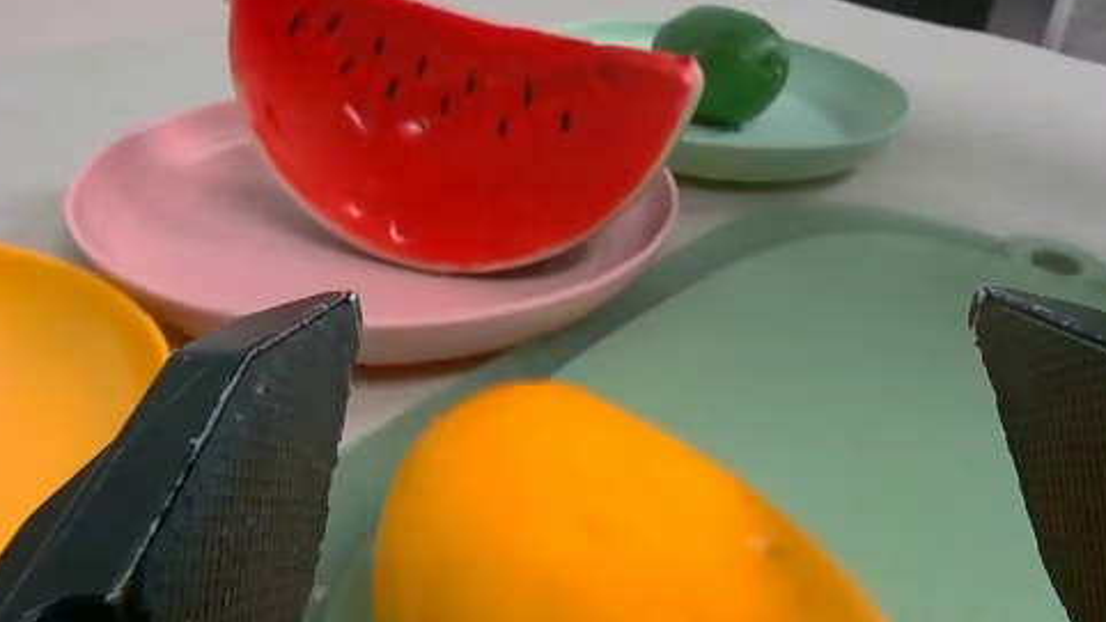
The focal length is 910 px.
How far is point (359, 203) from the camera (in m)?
0.283
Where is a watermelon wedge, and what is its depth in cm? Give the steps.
Pixel: (457, 145)
Opposite edges: (237, 92), (645, 183)
Size in the image = √((645 - 237)² + (183 - 92)²) = 418 px
Actual size ≈ 13.1 cm
Distance = focal length · actual size / size in the image = 910 · 13.1 / 418 = 28.5 cm
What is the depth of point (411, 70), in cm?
27.6
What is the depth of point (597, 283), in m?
0.255
